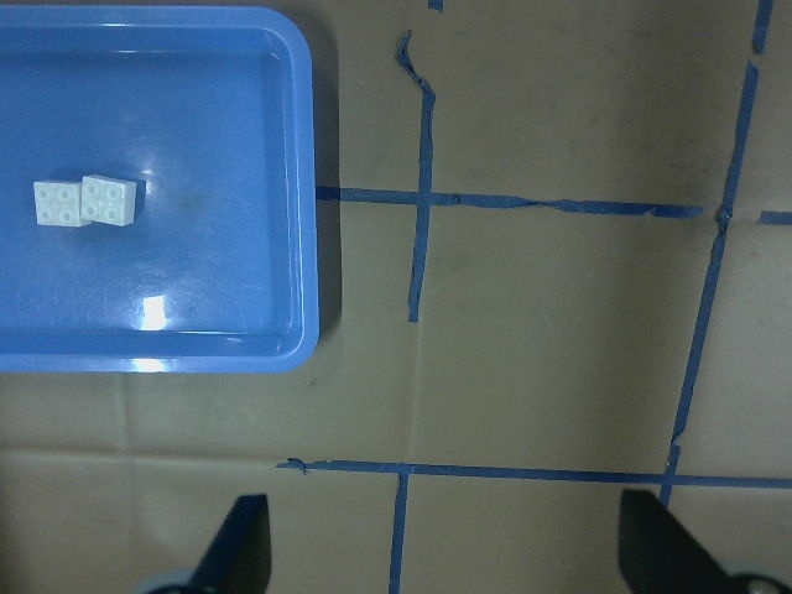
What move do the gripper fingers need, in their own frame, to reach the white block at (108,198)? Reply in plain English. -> 229 mm to the left, 106 mm up and 276 mm forward from the fingertips.
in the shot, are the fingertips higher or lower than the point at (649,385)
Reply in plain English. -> The fingertips are lower in the shot.
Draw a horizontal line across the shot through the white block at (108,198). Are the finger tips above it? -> No.
